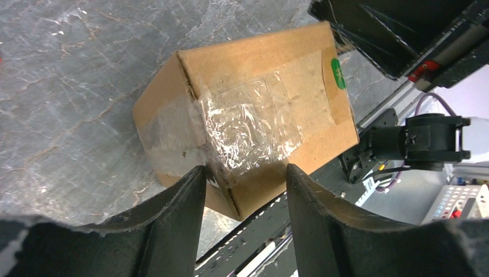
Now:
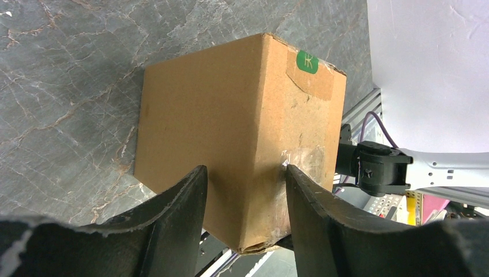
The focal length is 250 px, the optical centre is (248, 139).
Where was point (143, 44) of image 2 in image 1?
[165, 45]
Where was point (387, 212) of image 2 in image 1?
[463, 207]
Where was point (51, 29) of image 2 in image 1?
[91, 41]
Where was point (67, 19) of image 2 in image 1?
[103, 31]
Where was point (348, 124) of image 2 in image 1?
[392, 108]
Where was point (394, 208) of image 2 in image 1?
[472, 201]
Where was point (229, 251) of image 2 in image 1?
[273, 243]
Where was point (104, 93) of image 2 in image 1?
[136, 89]
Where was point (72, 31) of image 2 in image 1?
[107, 40]
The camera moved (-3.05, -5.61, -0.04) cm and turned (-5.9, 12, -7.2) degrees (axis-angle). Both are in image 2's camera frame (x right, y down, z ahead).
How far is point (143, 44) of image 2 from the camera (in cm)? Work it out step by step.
Match in image 1: (165, 45)
Lens distortion: small
Corrected for the turn = (165, 45) rotated by (5.9, -12, 7.2) degrees = (112, -12)
Disparity in y = -12 - 44 = -56 px
Pixels from centre = -12 - 139 = -151 px
Depth = (focal length × move down - pixels from centre × move ahead) / disparity = (250 × (-5.61) - (-151) × (-0.04)) / (-56) = (-1402.5 - 6.04) / (-56) = -1408.54 / (-56) = 25.2 cm
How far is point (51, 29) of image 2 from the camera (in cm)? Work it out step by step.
Match in image 1: (91, 41)
Lens distortion: small
Corrected for the turn = (91, 41) rotated by (5.9, -12, 7.2) degrees = (13, -39)
Disparity in y = -39 - 29 = -68 px
Pixels from centre = -39 - 139 = -178 px
Depth = (focal length × move down - pixels from centre × move ahead) / disparity = (250 × (-5.61) - (-178) × (-0.04)) / (-68) = (-1402.5 - 7.12) / (-68) = -1409.62 / (-68) = 20.7 cm
